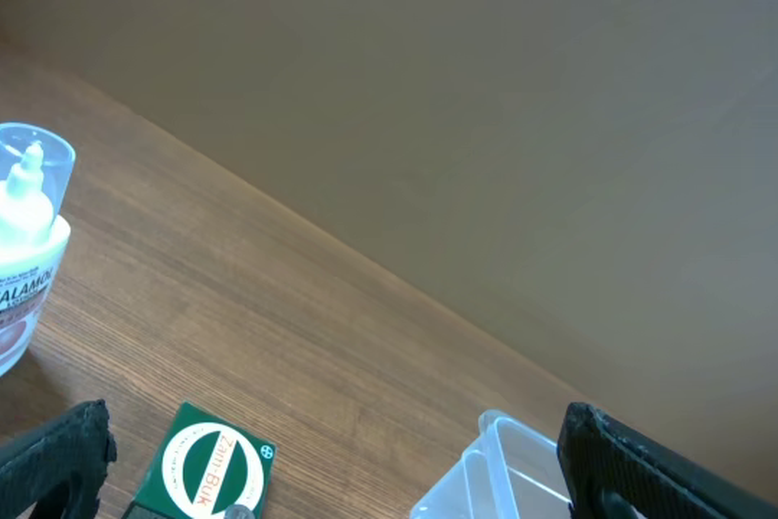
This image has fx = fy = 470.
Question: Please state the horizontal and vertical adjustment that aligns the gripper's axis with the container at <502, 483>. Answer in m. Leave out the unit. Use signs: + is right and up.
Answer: 0.086, -0.139

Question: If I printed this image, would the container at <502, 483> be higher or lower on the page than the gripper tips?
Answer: lower

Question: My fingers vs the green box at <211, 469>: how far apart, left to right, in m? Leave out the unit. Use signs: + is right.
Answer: -0.065

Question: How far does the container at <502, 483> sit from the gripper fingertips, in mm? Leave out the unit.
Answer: 190

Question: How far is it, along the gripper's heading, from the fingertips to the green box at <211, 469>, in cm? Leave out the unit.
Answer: 9.6

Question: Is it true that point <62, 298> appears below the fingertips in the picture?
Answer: no

